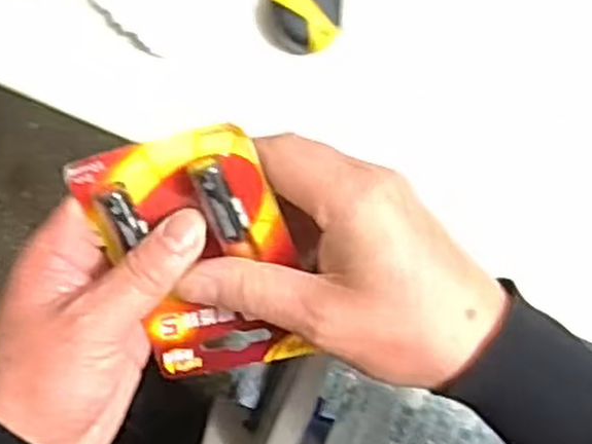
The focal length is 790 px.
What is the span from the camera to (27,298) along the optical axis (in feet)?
1.020

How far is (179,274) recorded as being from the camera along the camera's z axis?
1.054 ft

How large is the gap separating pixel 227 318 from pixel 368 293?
8.7cm

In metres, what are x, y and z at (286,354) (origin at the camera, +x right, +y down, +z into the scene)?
(-0.004, 0.060, 0.360)

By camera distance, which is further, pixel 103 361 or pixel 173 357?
pixel 173 357

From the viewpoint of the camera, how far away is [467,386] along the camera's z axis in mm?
315

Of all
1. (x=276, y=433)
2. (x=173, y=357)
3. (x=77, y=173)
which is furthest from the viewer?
(x=276, y=433)

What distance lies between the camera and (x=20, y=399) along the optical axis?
29.6 centimetres

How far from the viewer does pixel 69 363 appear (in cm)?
29.7

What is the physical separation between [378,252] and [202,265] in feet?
0.244

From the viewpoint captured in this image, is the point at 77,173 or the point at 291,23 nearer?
the point at 77,173

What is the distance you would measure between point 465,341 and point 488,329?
0.010 meters

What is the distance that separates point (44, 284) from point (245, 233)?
0.084 metres

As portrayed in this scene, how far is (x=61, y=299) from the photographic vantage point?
31.1cm

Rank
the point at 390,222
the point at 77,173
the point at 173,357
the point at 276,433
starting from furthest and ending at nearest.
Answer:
1. the point at 276,433
2. the point at 173,357
3. the point at 77,173
4. the point at 390,222

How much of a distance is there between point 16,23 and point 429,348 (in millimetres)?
283

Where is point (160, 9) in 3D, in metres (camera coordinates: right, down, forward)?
(-0.071, -0.111, 0.407)

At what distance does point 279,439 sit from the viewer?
496 mm

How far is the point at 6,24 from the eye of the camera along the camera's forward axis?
1.380 ft

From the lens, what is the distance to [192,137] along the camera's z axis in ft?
1.031

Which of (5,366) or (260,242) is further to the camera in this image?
(260,242)

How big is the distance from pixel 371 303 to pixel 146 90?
191 mm

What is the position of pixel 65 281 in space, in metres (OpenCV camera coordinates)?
(-0.094, 0.024, 0.318)
